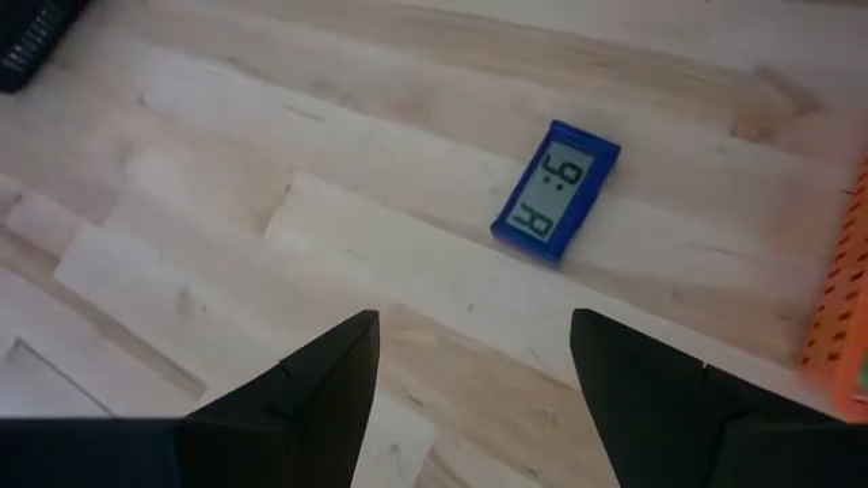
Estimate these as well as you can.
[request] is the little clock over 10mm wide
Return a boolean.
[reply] true
